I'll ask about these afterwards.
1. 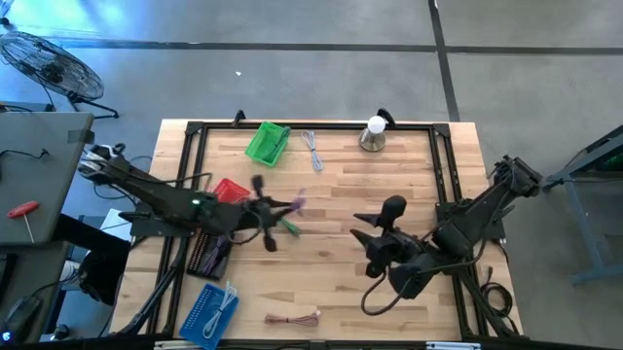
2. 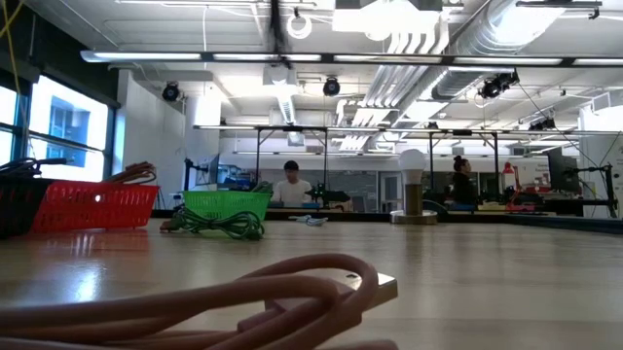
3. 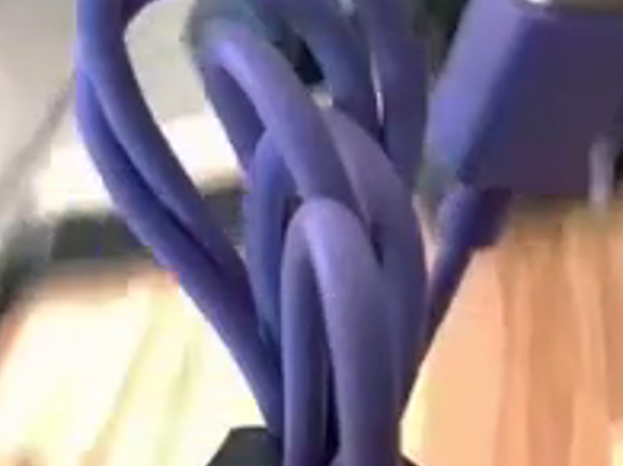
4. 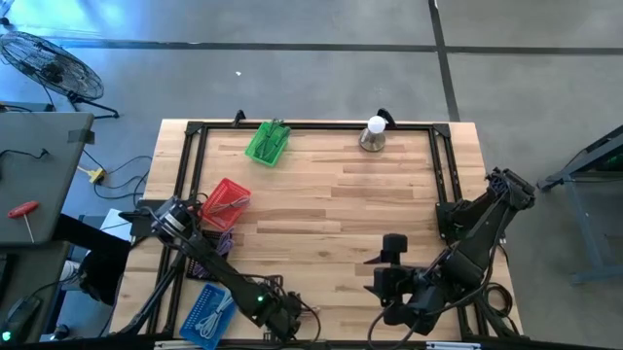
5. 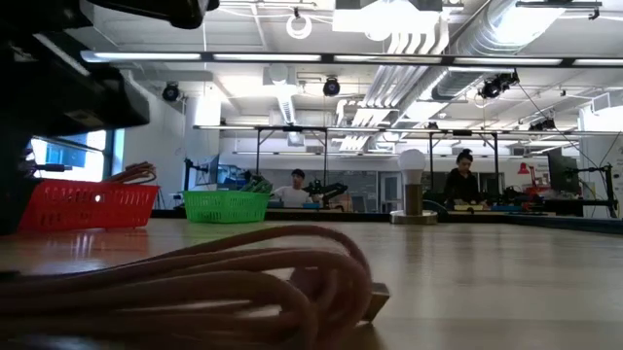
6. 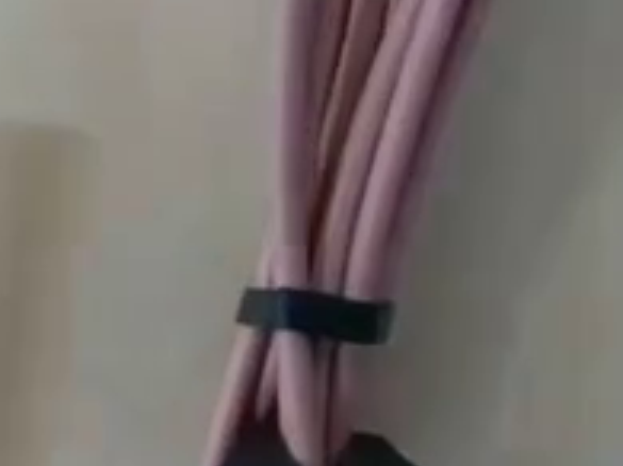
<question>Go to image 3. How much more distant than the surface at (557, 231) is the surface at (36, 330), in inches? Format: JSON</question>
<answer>{"answer_in": 4.2}</answer>
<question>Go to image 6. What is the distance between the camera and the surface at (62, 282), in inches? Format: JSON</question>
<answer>{"answer_in": 3.9}</answer>
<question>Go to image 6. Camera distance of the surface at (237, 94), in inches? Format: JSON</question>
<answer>{"answer_in": 3.9}</answer>
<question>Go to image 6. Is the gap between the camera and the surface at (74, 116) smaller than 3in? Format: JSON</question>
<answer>{"answer": false}</answer>
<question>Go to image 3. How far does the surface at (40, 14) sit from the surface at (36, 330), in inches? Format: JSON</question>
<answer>{"answer_in": 170.4}</answer>
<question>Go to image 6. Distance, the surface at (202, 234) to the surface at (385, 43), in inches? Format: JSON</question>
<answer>{"answer_in": 1.0}</answer>
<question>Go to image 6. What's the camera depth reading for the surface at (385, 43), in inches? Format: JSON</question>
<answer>{"answer_in": 3.9}</answer>
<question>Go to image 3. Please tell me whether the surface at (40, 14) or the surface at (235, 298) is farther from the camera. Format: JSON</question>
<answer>{"answer": "surface at (40, 14)"}</answer>
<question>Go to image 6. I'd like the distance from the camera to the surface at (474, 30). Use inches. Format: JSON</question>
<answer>{"answer_in": 3.9}</answer>
